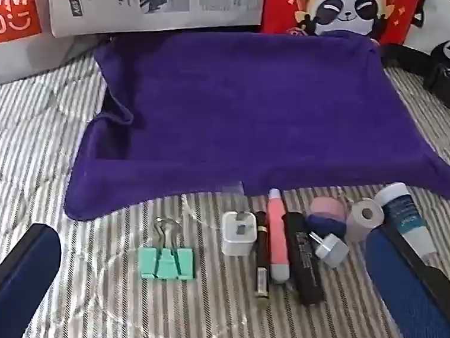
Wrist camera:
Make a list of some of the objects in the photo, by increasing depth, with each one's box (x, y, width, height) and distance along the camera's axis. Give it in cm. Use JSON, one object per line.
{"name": "black marker", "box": [285, 212, 40, 93], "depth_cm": 26.1}
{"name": "green binder clip", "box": [139, 217, 55, 63], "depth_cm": 26.7}
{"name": "pink highlighter pen", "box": [267, 188, 23, 96], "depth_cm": 26.7}
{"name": "white tape roll", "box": [346, 198, 38, 45], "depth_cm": 29.3}

